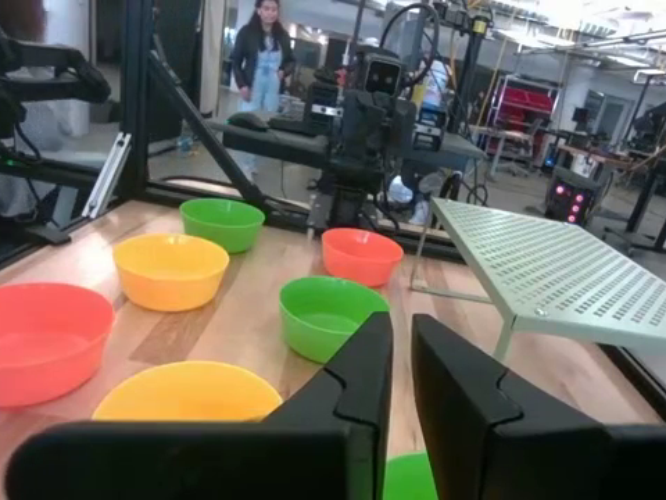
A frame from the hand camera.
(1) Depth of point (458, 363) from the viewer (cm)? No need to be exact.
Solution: about 8 cm
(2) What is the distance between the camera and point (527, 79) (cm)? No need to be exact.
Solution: about 427 cm
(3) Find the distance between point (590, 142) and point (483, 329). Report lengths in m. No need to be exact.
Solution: about 4.35 m
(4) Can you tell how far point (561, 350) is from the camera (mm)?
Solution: about 556 mm
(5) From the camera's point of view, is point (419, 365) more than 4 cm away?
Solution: yes
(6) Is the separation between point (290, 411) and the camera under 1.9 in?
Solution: no
